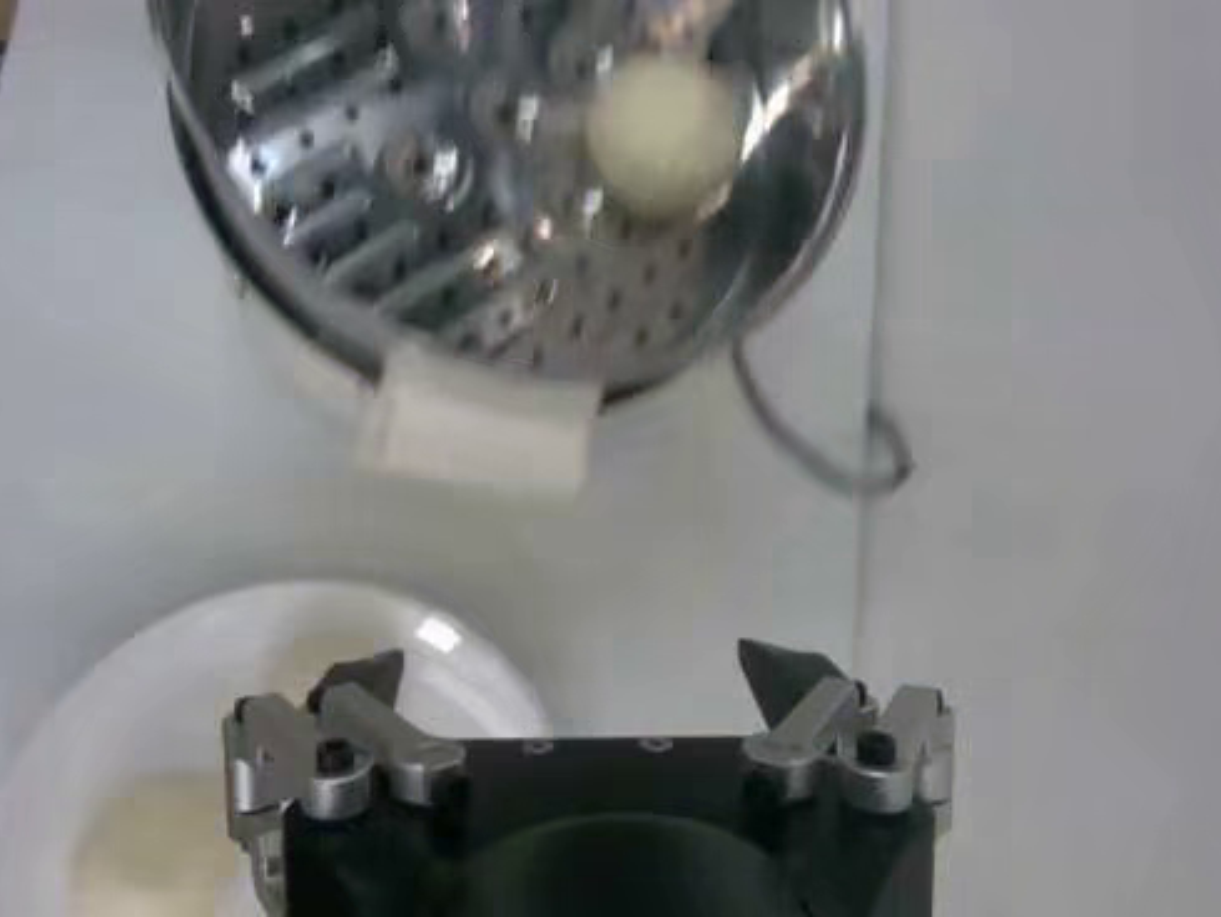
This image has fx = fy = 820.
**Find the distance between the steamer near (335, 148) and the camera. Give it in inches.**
14.2 in.

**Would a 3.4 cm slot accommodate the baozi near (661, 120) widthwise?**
No.

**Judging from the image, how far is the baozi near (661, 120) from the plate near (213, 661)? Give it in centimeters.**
35.6 cm.

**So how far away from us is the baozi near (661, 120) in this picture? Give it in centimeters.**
36.3 cm.

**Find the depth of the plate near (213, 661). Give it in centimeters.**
44.4 cm.

